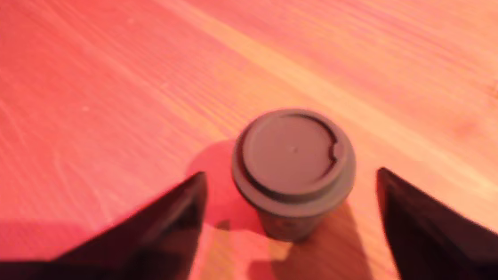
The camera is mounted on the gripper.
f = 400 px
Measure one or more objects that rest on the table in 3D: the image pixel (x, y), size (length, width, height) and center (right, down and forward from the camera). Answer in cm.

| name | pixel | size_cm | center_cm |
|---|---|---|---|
| brown lidded coffee cup | [294, 166] | [3.2, 3.1, 4.3] | [1.3, 1.6, 12.8] |

